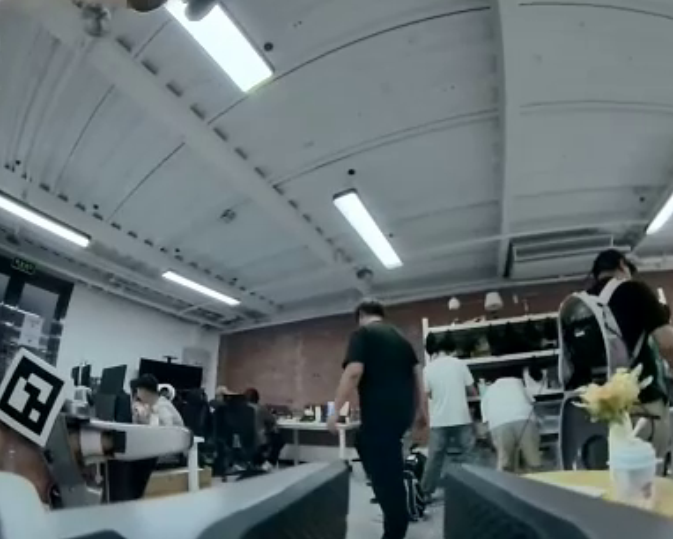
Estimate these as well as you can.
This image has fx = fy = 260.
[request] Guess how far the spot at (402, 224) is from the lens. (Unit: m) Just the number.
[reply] 2.95
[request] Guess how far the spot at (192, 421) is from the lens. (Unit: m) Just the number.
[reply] 2.29
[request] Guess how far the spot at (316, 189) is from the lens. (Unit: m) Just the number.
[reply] 2.58
